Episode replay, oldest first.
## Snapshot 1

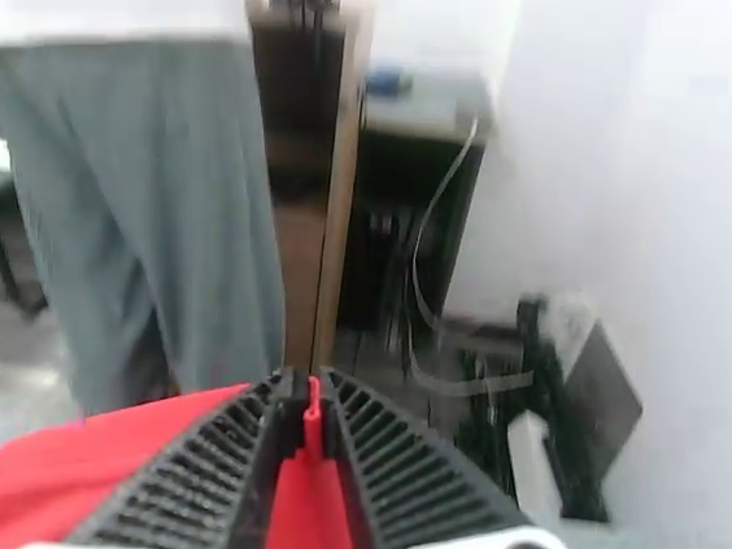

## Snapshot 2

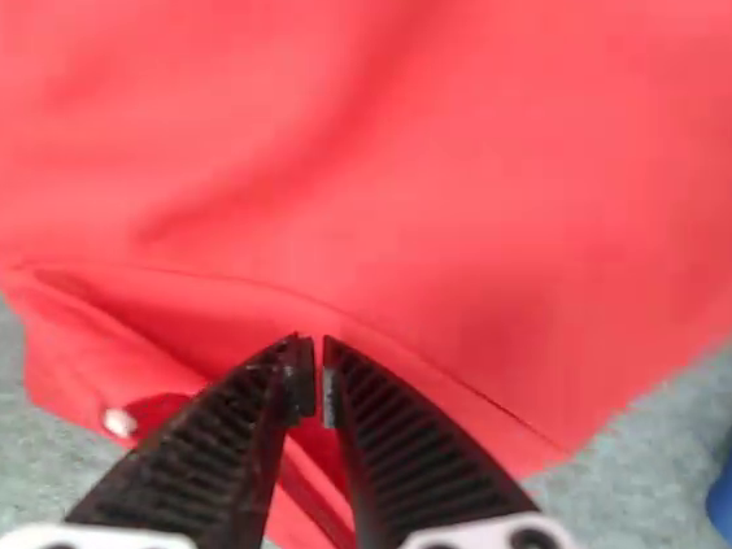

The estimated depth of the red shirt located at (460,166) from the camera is 13 cm.
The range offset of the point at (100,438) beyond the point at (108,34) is 5 cm.
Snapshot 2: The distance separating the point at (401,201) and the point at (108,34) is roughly 7 cm.
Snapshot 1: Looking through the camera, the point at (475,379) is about 157 cm away.
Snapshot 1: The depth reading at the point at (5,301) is 156 cm.
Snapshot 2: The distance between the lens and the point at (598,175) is 13 cm.
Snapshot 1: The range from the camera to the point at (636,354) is 122 cm.
